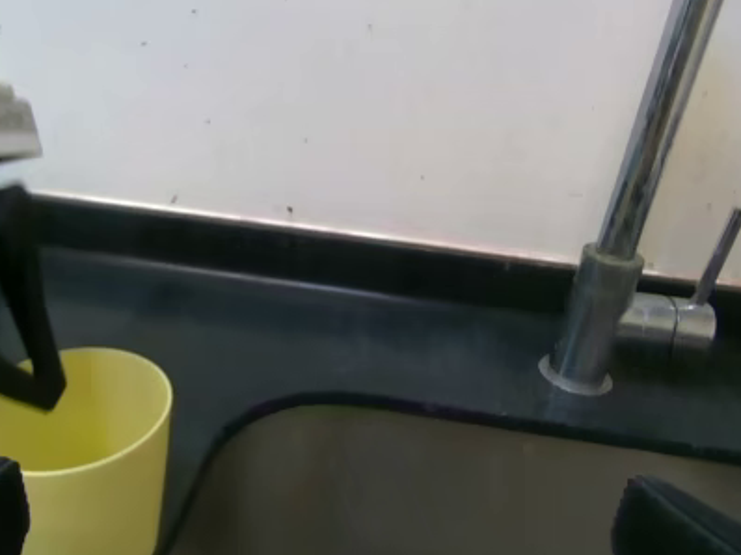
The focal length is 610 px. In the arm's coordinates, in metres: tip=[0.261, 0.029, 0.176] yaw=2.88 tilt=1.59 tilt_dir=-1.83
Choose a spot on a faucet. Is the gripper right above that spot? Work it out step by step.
Faucet: at (648, 192)
Where the gripper would land: below the image
Gap right in the image: about 0.183 m
Gap up in the image: about 0.265 m
Image right, in the arm's axes = (cos(yaw), sin(yaw)) = (cos(2.88), sin(2.88)) = (-0.966, 0.259)
Image up, in the arm's axes = (-sin(yaw), cos(yaw)) = (-0.259, -0.966)
Move = gap right * image right + gap up * image up = 0.183 * (-0.966, 0.259) + 0.265 * (-0.259, -0.966) = (-0.245, -0.209) m
New position = tip + move = (0.261, 0.029) + (-0.245, -0.209) = (0.016, -0.180) m
Length of the move = sqrt((-0.245)^2 + (-0.209)^2) = 0.322 m
Lined up (within 0.02 m)? 0.322 >= 0.02, so no
